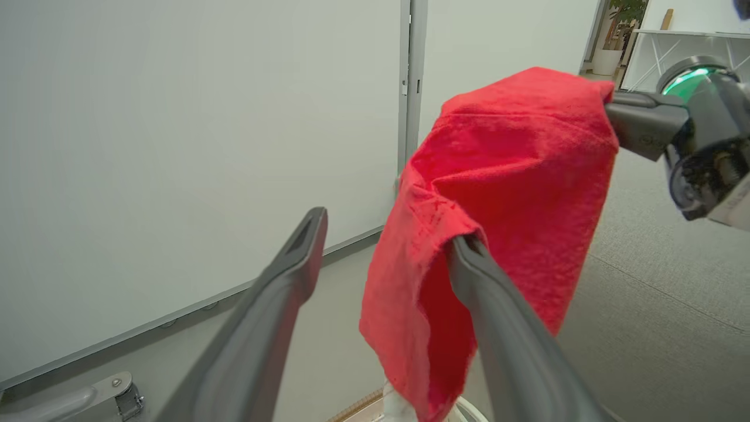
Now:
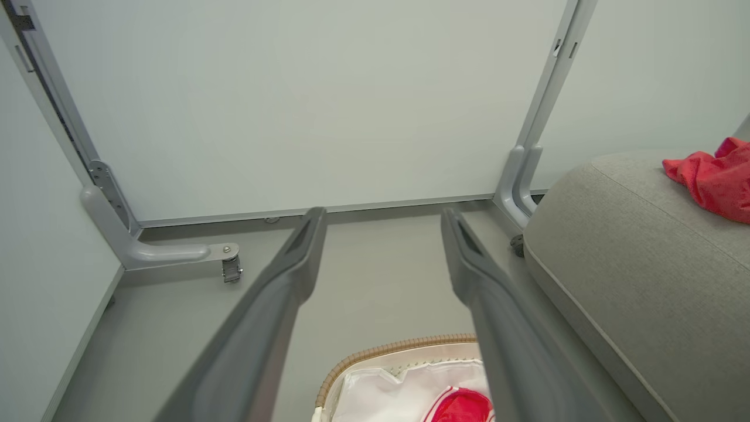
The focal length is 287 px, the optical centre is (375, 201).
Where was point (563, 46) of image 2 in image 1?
[409, 83]
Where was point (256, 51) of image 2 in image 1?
[90, 160]
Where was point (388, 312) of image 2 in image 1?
[319, 382]
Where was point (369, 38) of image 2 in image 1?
[220, 118]
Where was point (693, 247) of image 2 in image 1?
hidden
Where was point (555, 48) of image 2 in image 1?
[403, 84]
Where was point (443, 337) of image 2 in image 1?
[367, 401]
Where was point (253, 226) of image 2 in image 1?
[147, 338]
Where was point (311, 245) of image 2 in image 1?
on the gripper
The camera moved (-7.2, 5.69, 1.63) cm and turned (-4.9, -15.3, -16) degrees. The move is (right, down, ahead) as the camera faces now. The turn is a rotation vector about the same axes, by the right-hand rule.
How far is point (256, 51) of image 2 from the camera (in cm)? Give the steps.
Match in image 1: (90, 160)
Lens distortion: too large to triangulate
Depth ~ 50.3 cm
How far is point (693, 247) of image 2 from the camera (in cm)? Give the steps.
Match in image 1: hidden, so can't triangulate
Depth ~ 36.6 cm
